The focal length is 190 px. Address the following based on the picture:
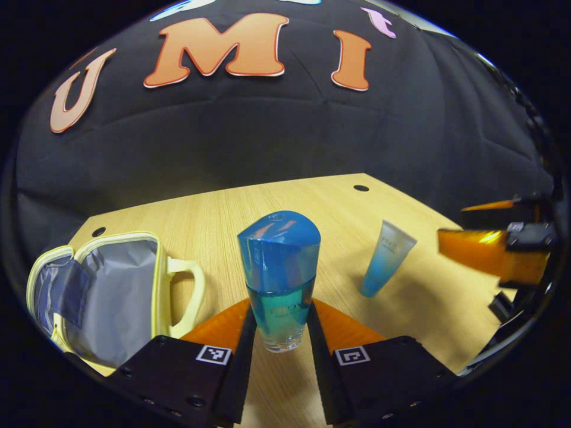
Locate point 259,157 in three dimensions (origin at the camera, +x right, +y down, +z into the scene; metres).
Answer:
(-0.083, -0.204, 0.574)

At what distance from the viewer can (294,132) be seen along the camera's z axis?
1.814ft

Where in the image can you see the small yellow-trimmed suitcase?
(105, 290)

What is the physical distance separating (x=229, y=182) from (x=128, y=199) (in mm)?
371

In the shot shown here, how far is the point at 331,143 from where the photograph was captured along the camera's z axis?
2.012 ft

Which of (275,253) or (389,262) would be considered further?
(389,262)

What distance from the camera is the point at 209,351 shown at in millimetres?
58

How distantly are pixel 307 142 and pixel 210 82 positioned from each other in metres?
0.38

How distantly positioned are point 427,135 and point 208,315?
0.96 meters

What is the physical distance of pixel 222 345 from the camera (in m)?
0.07

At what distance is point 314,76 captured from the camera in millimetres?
439

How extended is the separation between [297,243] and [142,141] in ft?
1.86

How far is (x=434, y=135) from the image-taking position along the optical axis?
0.56 meters

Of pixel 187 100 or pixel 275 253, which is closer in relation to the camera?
pixel 275 253

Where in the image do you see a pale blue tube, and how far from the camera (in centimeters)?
[385,259], 19.3 centimeters

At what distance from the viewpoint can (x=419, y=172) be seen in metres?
0.69

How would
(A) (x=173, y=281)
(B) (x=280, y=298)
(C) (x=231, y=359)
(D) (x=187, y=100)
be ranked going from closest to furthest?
(C) (x=231, y=359) < (B) (x=280, y=298) < (A) (x=173, y=281) < (D) (x=187, y=100)

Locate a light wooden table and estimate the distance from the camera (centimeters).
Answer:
[289,202], 52.9 centimeters

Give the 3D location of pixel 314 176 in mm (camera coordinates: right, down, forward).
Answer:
(111, -163, 715)

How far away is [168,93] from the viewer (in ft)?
1.09
